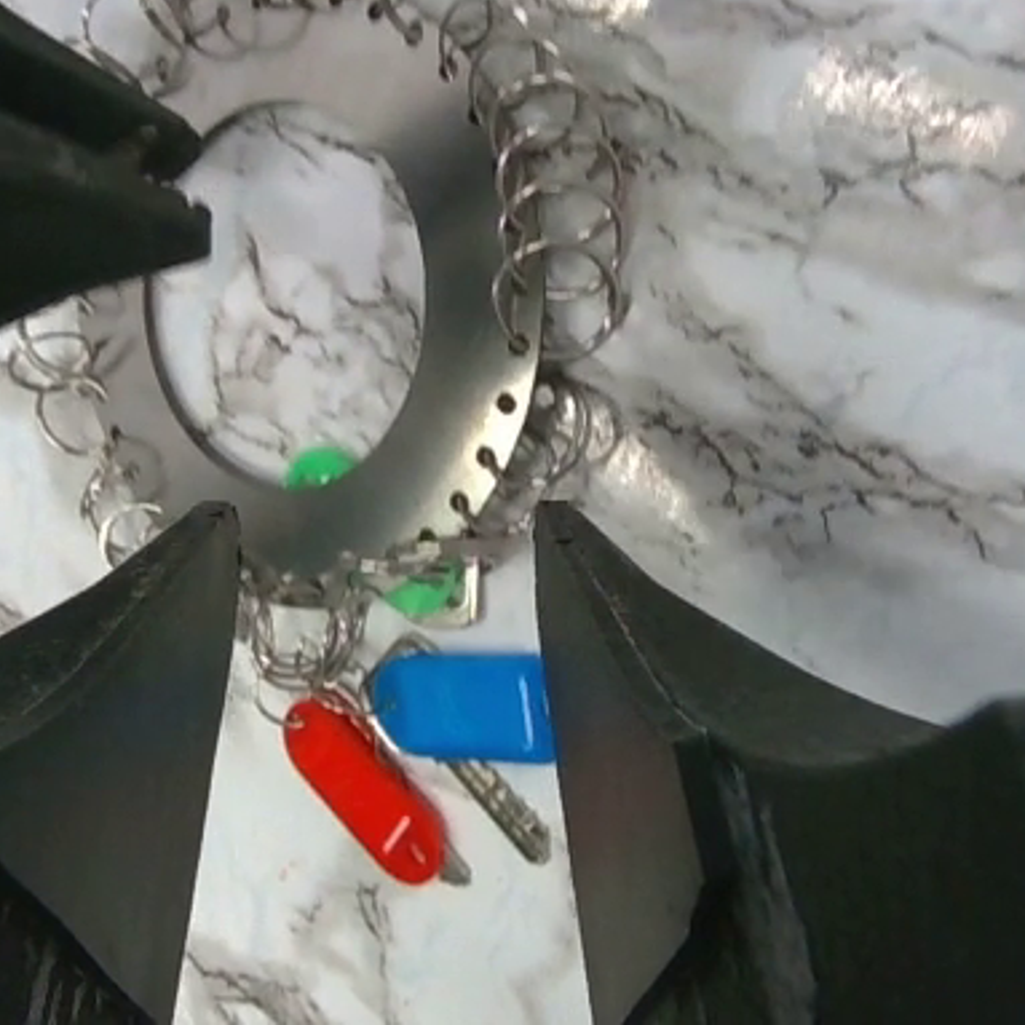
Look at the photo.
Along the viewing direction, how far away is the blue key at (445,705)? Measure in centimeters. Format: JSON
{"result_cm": 21.8}
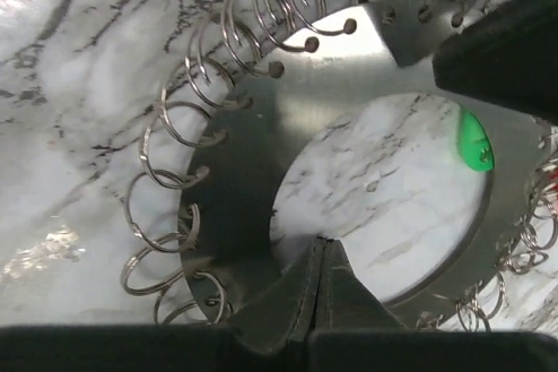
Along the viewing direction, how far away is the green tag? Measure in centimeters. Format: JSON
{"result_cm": 15.7}
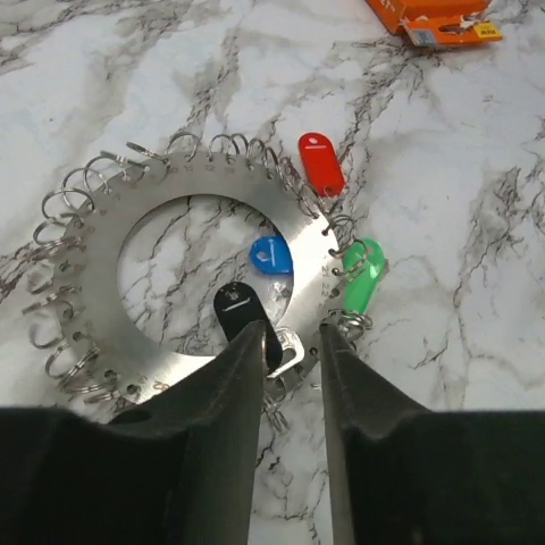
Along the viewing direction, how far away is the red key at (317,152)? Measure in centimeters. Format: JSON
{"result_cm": 27.0}
